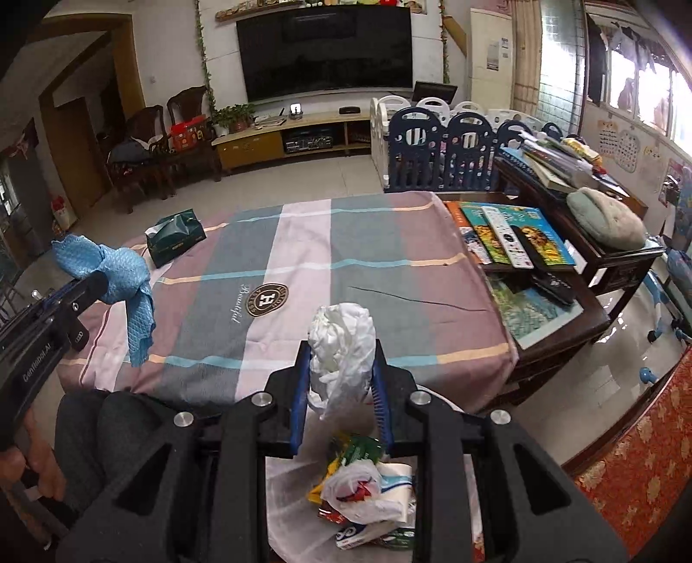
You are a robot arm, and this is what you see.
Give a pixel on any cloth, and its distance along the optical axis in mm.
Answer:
x=115, y=277, 135 mm
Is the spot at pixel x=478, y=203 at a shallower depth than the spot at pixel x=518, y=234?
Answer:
no
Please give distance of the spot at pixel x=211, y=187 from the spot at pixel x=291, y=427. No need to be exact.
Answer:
around 2586 mm
